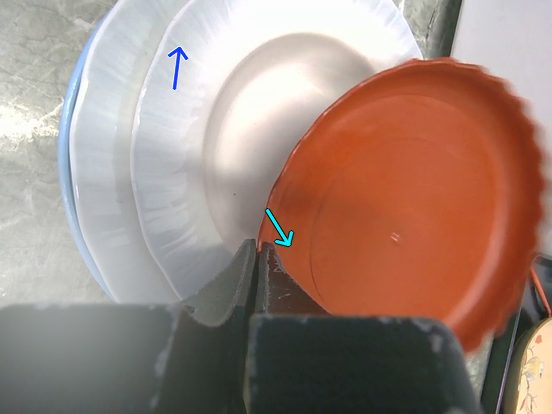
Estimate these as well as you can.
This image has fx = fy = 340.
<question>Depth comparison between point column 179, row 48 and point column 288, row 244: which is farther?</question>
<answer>point column 288, row 244</answer>
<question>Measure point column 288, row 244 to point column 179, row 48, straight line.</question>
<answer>4 inches</answer>
